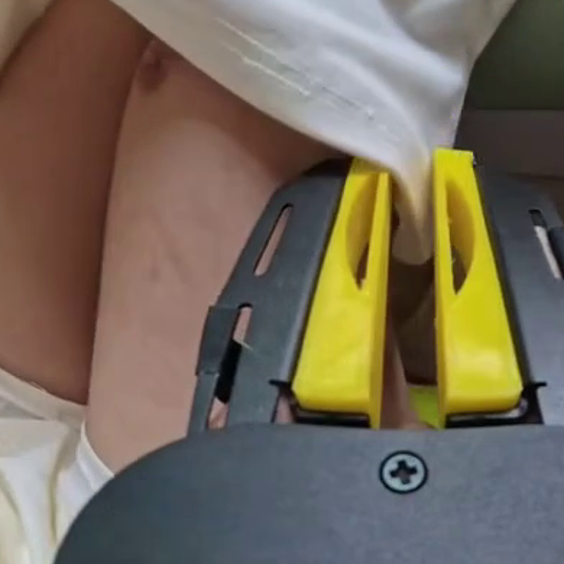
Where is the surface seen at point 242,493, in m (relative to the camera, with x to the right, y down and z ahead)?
(-0.007, 0.030, 0.056)

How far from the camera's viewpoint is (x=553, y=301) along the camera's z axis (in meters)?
0.07

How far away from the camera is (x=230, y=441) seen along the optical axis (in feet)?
0.20

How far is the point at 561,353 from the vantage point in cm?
5.9

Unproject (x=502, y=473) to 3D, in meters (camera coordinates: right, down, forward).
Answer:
(0.027, 0.028, 0.047)

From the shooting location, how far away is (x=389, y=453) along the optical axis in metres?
0.05

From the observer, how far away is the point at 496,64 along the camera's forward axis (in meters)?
0.23

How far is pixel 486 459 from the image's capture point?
1.93 inches

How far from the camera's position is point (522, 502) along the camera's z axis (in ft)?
0.14

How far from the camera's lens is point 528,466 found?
1.83 inches

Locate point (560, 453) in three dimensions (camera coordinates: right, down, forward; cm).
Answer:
(3.5, 2.6, 4.6)

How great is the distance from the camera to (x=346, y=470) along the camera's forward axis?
5.4 centimetres
